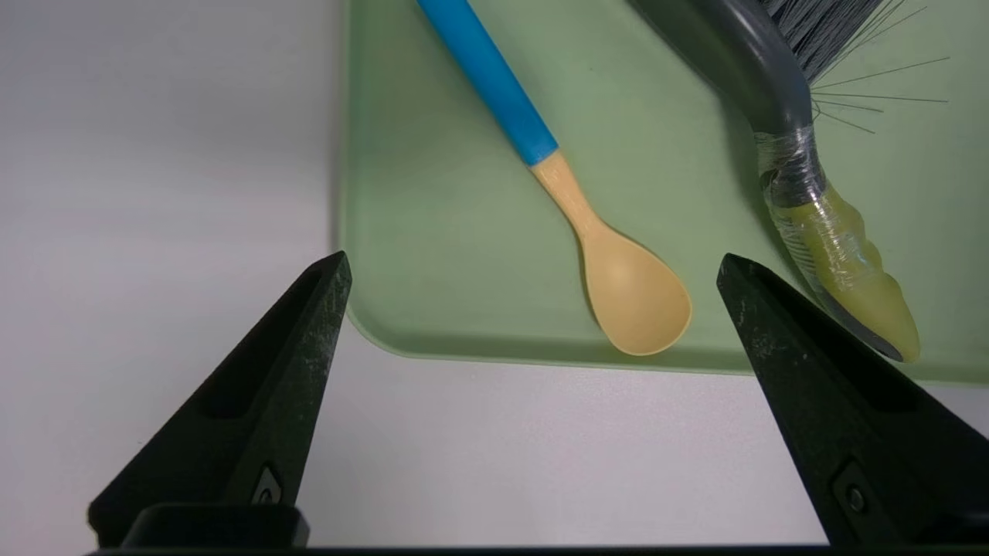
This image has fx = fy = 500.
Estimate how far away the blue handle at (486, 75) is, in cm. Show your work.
Actual span ≈ 1.4 cm
Edge pixels: (473, 84), (506, 63)
Span in the image = sqrt((506 - 473)^2 + (84 - 63)^2) = 39 px
Distance from the camera = focal length * actual span / span in the image = 500 * 1.4 / 39 = 17.9 cm
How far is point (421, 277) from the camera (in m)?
0.22
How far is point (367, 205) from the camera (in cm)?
20.7
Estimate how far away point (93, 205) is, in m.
0.20
